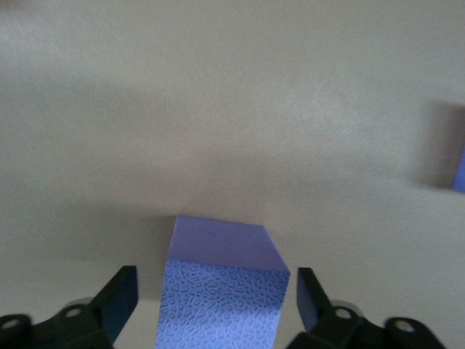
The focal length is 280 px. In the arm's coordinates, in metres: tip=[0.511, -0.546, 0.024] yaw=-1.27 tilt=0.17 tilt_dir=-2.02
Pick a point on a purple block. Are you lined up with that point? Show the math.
Purple block: pixel (221, 287)
Going straight down, the gripper lands at: (217, 284)
Offset right in the image ≈ 0.001 m
Offset up in the image ≈ 0.016 m
Image right, in the arm's axes = (cos(yaw), sin(yaw)) = (cos(-1.27), sin(-1.27)) = (0.296, -0.955)
Image up, in the arm's axes = (-sin(yaw), cos(yaw)) = (0.955, 0.296)
Move = offset right · image right + offset up · image up = 0.001 · (0.296, -0.955) + 0.016 · (0.955, 0.296) = (0.016, 0.004) m
Target = tip + move = (0.511, -0.546) + (0.016, 0.004) = (0.527, -0.542) m
Distance to move = √(0.016² + 0.004²) = 0.016 m
Lined up (within 0.02 m)? 0.016 < 0.02, so yes
